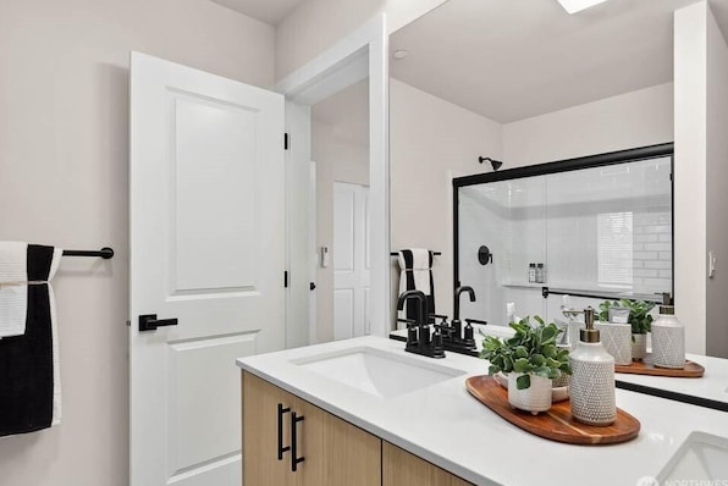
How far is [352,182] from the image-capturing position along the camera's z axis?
195 cm

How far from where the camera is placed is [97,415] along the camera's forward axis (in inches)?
68.9

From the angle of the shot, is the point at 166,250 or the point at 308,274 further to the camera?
the point at 308,274

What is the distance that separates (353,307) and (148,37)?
5.12ft

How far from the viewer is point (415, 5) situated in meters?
1.56

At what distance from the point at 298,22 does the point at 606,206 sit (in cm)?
181

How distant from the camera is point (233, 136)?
2.01 m

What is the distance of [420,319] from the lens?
55.7 inches

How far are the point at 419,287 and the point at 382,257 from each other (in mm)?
215

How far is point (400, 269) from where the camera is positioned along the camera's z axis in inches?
64.6

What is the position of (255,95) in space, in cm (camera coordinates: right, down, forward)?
(-54, -73, 208)

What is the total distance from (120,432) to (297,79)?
72.8 inches

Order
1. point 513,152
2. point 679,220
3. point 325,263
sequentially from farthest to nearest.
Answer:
point 325,263 → point 513,152 → point 679,220

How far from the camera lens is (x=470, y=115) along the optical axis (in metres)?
1.37

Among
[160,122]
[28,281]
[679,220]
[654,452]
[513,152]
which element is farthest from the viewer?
[160,122]

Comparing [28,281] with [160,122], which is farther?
[160,122]

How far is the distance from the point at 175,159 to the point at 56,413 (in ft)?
3.55

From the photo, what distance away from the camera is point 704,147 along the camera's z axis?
0.89 meters

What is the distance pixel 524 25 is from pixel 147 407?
6.51 feet

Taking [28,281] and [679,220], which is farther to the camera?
[28,281]

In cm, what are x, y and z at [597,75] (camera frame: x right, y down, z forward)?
(60, -43, 107)

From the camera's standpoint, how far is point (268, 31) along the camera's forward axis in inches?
92.2

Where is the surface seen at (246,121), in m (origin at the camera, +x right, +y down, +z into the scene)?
(-0.58, -0.60, 2.05)
